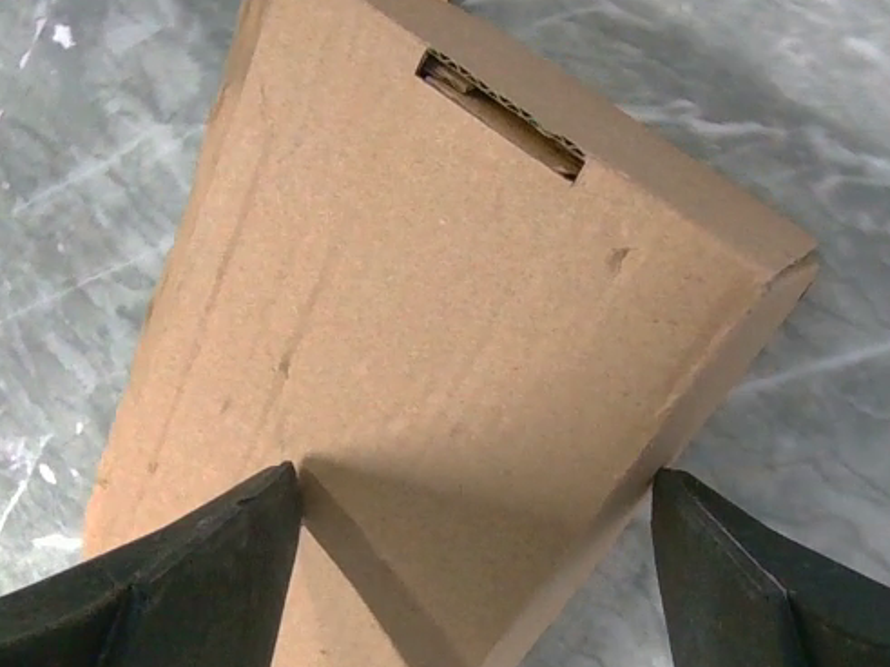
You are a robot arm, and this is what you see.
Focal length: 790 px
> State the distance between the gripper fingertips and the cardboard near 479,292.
Around 4.5 cm
